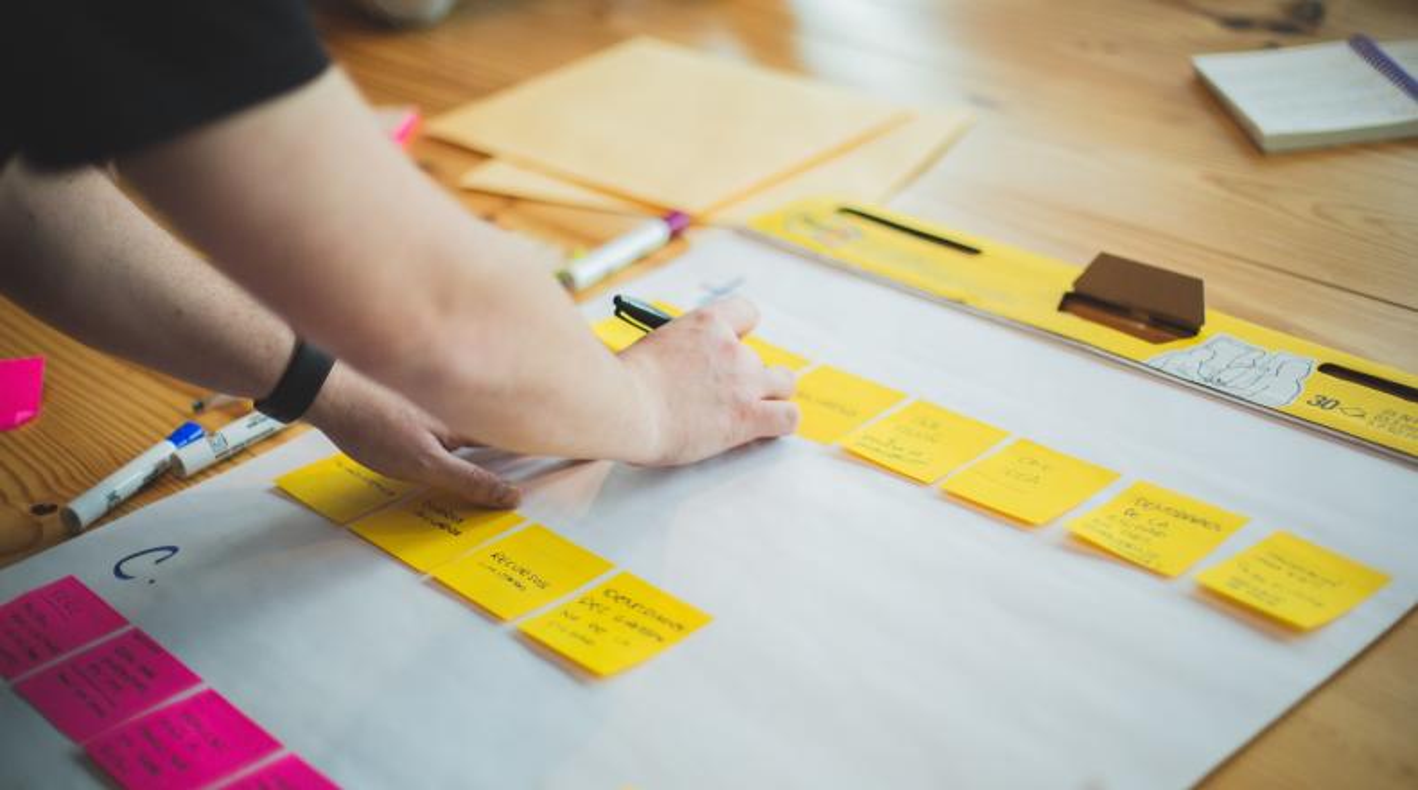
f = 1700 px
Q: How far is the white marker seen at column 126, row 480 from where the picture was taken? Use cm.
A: 92.4
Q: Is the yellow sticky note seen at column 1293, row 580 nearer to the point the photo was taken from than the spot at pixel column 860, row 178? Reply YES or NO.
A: YES
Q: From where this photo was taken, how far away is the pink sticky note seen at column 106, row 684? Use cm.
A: 80.4
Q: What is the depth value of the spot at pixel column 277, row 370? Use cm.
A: 89.7
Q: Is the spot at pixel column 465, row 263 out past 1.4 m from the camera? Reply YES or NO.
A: NO
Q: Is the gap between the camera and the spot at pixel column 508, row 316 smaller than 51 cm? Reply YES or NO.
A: NO
